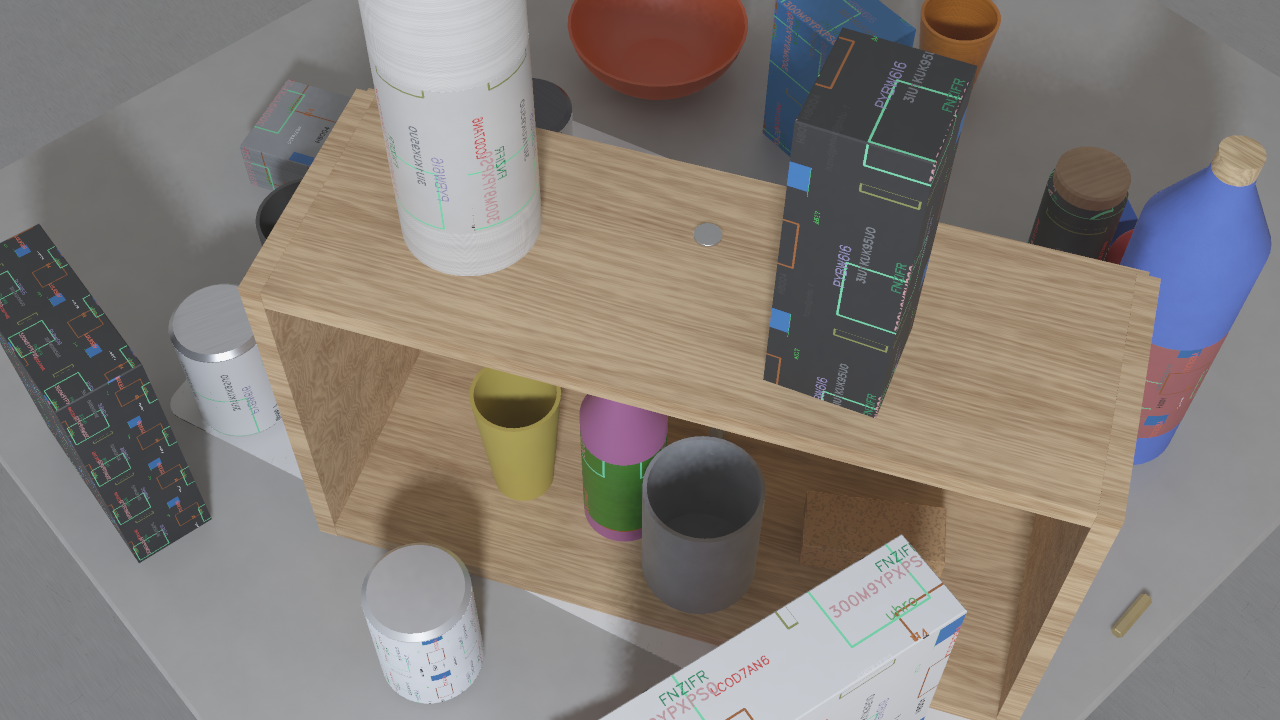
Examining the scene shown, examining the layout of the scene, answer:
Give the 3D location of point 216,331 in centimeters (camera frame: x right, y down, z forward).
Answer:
(-31.7, -2.1, 114.4)

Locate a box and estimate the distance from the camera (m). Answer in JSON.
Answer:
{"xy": [290, 134], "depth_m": 1.345}

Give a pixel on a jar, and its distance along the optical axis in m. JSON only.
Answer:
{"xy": [1082, 203], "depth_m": 1.197}

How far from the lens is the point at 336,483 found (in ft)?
3.73

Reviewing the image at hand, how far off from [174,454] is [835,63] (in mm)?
595

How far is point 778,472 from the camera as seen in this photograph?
1.19 metres

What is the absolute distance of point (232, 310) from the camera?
1155 mm

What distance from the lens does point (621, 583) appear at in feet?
3.71

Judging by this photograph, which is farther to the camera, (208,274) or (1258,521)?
(208,274)

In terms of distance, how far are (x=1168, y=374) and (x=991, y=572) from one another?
193 mm

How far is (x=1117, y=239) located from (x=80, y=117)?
1.77 metres

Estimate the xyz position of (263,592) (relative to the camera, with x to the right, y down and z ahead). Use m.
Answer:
(-0.281, 0.174, 1.142)

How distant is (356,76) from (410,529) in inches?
20.06

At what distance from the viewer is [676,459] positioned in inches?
42.84

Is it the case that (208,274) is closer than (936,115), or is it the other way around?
(936,115)

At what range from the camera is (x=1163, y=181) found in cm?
138.4

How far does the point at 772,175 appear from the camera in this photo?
4.550 ft

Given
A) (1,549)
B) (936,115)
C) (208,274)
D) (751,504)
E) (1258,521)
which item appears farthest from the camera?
(1,549)

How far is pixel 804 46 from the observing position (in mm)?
1287
